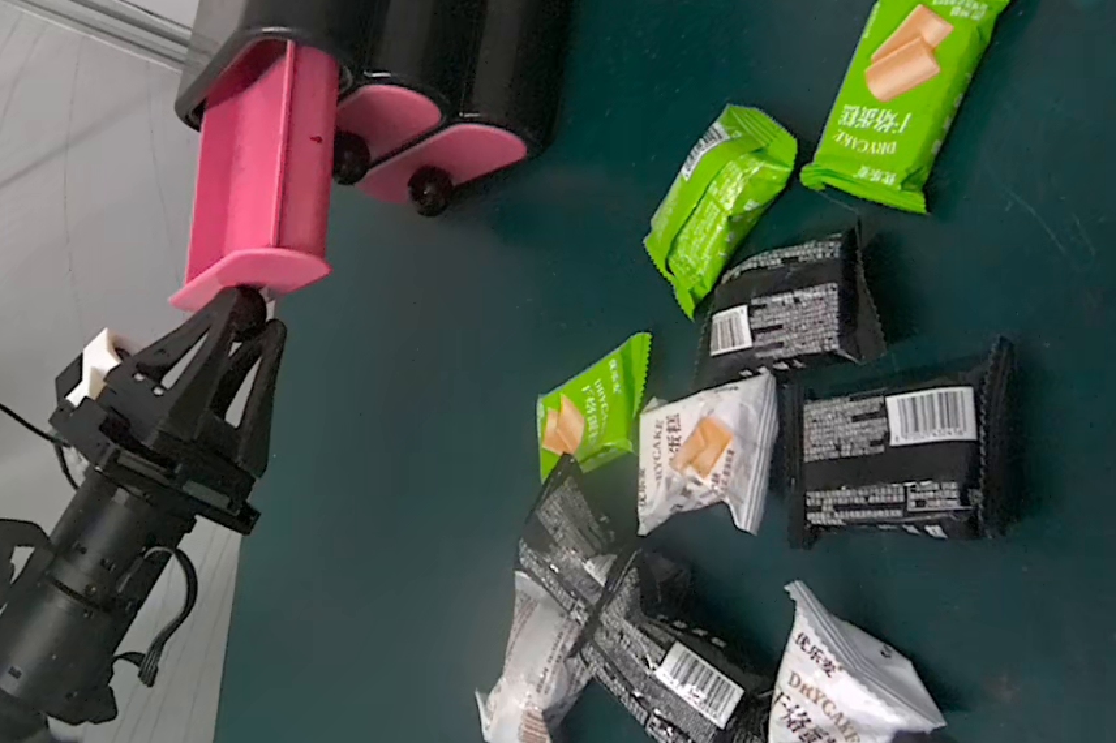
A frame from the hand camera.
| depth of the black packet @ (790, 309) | 13 in |
